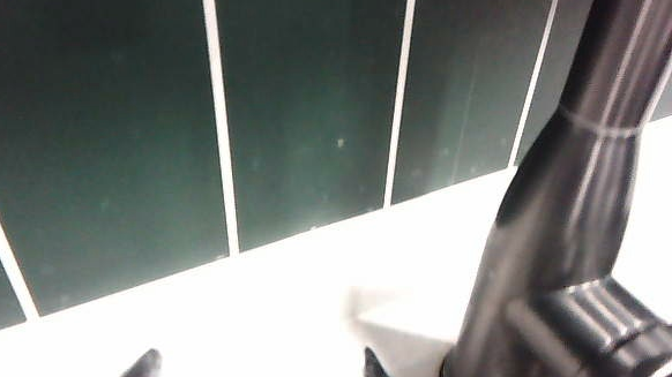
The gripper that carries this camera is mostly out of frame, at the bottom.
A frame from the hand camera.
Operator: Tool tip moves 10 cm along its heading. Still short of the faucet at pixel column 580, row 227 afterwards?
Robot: no
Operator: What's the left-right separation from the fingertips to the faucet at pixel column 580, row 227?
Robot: 92 mm right
